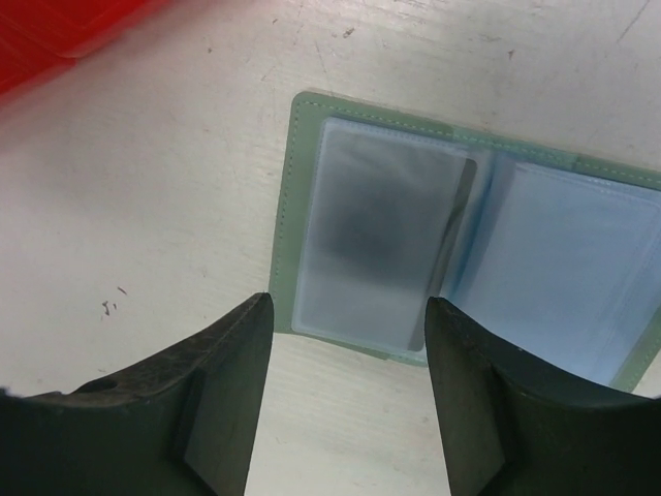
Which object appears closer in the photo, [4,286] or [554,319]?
[554,319]

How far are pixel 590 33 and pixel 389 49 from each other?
0.064 m

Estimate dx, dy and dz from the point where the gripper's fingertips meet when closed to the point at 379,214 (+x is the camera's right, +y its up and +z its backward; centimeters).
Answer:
(1.4, 3.1, -2.4)

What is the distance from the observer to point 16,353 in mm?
265

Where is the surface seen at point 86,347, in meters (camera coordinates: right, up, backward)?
(-0.132, -0.054, -0.249)

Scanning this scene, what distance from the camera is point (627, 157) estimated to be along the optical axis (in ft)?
0.483

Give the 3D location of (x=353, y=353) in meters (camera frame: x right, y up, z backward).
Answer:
(0.011, -0.049, -0.209)

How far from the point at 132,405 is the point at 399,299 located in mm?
138

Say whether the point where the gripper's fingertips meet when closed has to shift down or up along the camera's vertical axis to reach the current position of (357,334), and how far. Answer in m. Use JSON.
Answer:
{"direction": "down", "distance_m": 0.020}

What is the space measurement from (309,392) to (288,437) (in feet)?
0.120

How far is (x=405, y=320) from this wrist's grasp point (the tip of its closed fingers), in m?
0.049

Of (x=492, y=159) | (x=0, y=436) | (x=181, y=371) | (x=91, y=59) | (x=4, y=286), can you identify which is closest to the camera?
(x=0, y=436)

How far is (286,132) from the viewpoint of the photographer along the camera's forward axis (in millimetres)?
173

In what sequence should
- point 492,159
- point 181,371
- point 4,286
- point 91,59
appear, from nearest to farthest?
point 181,371
point 492,159
point 91,59
point 4,286

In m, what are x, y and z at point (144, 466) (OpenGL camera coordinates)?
(-0.025, -0.029, -0.061)

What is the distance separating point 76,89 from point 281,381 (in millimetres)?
158

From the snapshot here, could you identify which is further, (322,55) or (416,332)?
(416,332)

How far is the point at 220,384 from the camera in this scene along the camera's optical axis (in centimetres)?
9.2

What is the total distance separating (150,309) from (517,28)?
200mm

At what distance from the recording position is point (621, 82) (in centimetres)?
13.8

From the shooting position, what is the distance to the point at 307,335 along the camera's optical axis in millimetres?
211

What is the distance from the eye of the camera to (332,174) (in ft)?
0.571

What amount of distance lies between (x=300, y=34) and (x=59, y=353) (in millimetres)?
218

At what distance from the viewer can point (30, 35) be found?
5.34 inches

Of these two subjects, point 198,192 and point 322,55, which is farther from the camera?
point 198,192

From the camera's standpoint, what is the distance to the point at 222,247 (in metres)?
0.202

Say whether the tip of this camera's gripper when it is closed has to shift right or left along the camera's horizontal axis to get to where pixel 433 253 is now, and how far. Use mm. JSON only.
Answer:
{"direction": "right", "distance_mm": 35}
